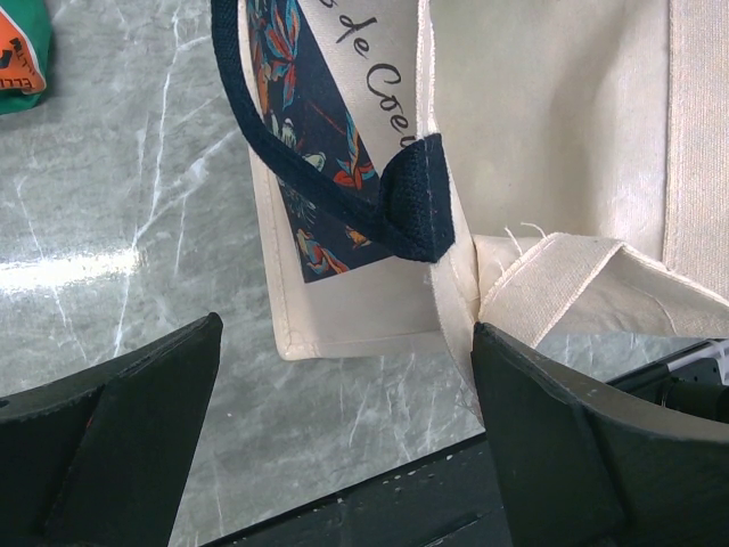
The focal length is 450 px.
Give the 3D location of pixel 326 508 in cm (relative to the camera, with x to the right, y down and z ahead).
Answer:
(-2.8, 17.8, 34.1)

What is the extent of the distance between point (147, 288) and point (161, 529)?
0.231 m

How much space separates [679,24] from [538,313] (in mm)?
164

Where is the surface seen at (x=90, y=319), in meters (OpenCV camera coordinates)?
(-0.181, 0.029, 0.293)

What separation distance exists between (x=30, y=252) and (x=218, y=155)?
0.459 ft

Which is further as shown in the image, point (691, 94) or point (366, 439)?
point (366, 439)

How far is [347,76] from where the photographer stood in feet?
0.652

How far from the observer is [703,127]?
0.620 feet

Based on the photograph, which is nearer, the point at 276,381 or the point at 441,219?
the point at 441,219

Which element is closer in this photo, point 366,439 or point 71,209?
point 71,209

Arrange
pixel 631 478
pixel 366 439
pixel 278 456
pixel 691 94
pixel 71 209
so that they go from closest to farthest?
pixel 631 478
pixel 691 94
pixel 71 209
pixel 278 456
pixel 366 439

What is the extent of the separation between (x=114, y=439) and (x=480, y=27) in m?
0.324

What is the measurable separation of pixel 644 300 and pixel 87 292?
0.318 meters

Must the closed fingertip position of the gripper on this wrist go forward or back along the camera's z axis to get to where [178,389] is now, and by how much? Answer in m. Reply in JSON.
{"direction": "back", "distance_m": 0.033}

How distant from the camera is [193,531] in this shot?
0.304 metres

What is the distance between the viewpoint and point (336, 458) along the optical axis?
34.9 centimetres

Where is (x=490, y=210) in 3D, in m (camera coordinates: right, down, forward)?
(0.086, -0.045, 0.301)

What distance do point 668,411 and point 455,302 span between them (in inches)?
2.66

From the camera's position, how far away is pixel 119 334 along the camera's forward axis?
11.75 inches

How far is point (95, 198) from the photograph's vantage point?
0.990ft

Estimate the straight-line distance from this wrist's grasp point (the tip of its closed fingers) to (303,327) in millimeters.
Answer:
197

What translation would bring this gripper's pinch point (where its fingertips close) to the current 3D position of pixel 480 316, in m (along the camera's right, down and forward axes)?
(0.047, -0.004, 0.009)

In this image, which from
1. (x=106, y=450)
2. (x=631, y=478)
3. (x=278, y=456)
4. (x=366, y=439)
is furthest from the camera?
(x=366, y=439)

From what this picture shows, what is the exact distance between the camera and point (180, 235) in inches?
12.64

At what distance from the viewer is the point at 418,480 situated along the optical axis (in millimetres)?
373

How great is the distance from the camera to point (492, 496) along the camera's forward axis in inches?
15.65

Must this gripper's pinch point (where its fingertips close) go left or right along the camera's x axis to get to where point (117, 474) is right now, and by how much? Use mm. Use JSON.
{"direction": "left", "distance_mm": 43}
